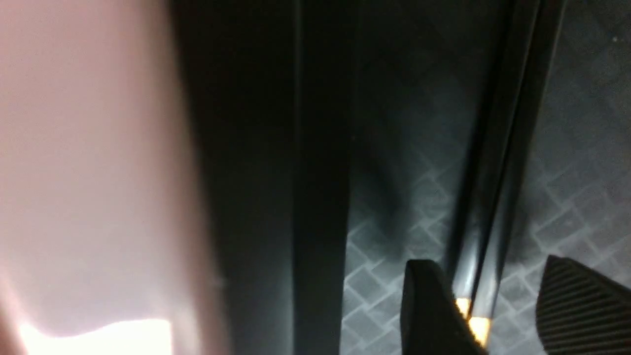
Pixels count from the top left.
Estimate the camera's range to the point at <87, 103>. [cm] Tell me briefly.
The point at <87, 103> appears at a camera distance of 11.6cm.
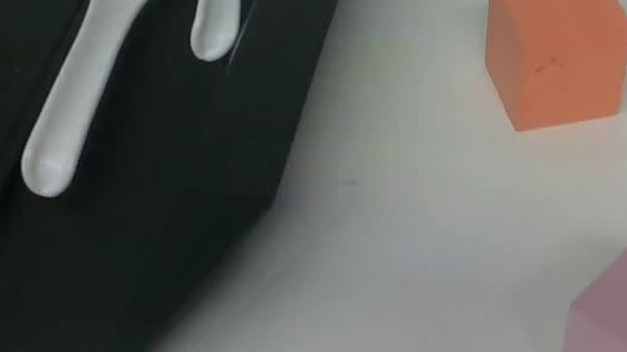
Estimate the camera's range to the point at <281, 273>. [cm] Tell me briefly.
The point at <281, 273> appears at a camera distance of 31.3cm.
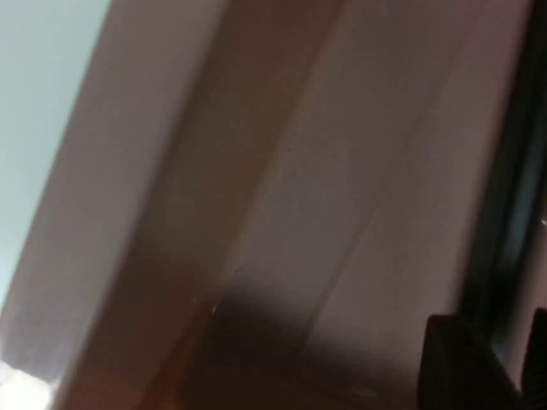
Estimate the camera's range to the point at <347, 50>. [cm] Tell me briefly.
The point at <347, 50> appears at a camera distance of 16.5cm.
